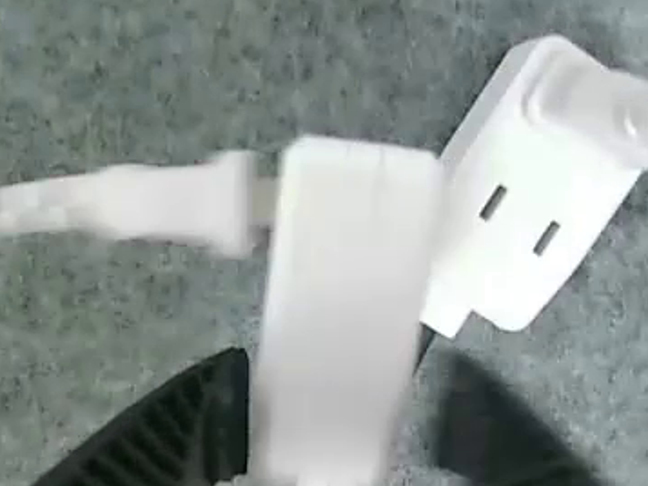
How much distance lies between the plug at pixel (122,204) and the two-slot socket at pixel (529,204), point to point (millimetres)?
73mm
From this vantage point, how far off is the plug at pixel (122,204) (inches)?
5.7in
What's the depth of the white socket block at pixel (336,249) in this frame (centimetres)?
13.0cm
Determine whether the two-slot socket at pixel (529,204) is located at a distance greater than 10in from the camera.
no
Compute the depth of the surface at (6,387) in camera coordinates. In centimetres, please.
16.4cm
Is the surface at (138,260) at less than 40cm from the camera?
yes
